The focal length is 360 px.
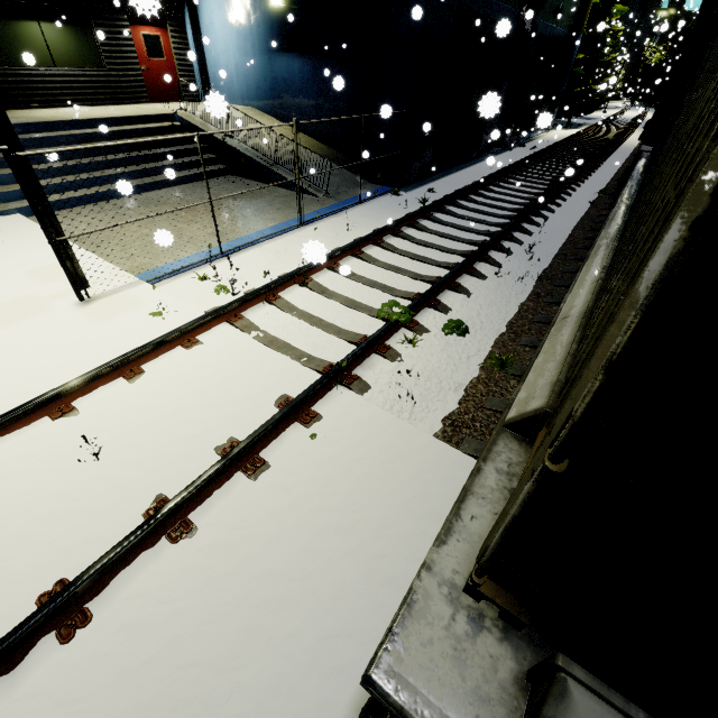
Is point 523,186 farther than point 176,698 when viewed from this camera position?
Yes

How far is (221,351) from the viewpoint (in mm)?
4672

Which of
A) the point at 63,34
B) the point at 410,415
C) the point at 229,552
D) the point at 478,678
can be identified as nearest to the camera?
the point at 478,678

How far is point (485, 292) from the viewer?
252 inches

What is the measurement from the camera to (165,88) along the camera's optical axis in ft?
46.4

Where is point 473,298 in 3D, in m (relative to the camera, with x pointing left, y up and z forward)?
(-1.97, 1.03, 6.16)

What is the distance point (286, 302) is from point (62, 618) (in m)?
4.30

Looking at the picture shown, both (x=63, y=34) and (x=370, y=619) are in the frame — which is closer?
(x=370, y=619)

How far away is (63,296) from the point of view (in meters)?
5.56

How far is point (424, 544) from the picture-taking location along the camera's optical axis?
115 inches

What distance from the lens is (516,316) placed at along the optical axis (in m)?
5.94

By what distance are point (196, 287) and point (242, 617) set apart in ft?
17.2

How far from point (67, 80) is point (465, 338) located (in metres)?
15.5

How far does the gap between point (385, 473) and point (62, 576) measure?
259 centimetres

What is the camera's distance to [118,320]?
5.13 metres

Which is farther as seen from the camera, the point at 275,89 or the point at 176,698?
the point at 275,89

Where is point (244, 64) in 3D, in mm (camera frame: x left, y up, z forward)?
(4397, 11260, 13727)

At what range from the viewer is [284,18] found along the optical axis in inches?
471

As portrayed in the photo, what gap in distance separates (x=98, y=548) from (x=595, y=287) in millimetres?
4383

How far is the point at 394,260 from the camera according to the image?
721cm

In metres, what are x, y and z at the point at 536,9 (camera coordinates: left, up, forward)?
(-7.50, 14.74, 15.14)

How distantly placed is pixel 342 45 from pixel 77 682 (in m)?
14.3

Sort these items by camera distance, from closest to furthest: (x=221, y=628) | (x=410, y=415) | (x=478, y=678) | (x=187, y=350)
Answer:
(x=478, y=678)
(x=221, y=628)
(x=410, y=415)
(x=187, y=350)
